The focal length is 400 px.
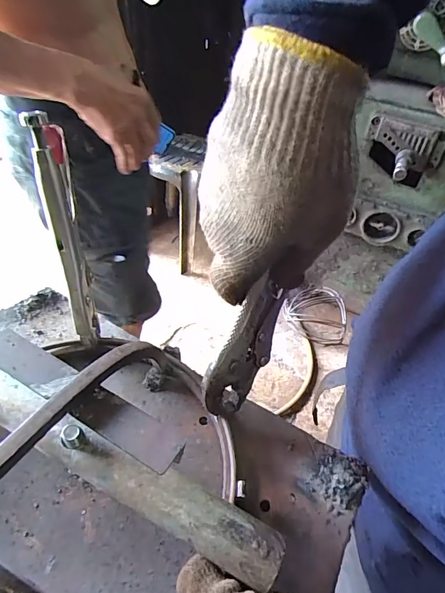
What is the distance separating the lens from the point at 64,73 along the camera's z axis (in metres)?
0.507

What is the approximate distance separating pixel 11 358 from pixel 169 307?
4.294 feet

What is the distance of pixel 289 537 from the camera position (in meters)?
0.279

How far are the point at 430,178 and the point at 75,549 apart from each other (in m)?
1.186

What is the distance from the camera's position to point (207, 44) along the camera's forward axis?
5.687 ft

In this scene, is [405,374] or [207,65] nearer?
[405,374]

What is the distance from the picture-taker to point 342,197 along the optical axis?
200 mm

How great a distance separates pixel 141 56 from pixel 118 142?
1.309 meters

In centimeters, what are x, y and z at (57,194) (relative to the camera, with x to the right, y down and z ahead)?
(-11.2, -6.9, 27.2)

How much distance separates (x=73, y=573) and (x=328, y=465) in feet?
0.629

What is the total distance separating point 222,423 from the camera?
315 mm

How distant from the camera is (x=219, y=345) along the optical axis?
4.747 feet

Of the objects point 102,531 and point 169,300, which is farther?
point 169,300

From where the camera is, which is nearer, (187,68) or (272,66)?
(272,66)

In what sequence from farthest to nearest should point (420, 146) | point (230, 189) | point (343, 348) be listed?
1. point (343, 348)
2. point (420, 146)
3. point (230, 189)

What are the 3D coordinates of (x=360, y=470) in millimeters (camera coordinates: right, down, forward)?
(105, 132, 304)

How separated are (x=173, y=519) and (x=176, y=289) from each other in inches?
54.71

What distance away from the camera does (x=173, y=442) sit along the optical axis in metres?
0.219

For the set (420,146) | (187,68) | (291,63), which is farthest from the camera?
(187,68)

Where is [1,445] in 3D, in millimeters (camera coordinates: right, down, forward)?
(-106, 72, 193)

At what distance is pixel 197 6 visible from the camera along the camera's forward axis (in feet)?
5.297

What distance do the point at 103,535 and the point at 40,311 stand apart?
0.209 metres

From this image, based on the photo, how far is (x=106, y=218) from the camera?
2.293 feet
